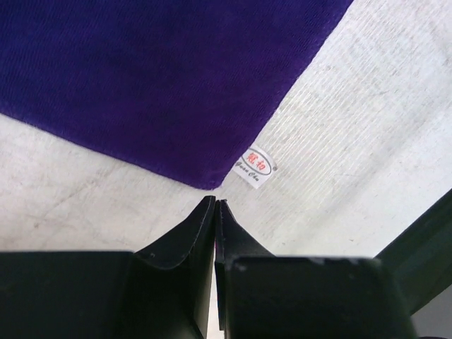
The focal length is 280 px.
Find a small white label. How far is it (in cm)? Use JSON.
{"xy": [255, 166], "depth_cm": 19.0}
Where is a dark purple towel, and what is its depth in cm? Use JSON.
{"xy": [167, 86], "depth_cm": 14.9}
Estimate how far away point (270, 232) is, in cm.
22.3
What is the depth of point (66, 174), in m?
0.17
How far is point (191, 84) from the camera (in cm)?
15.0
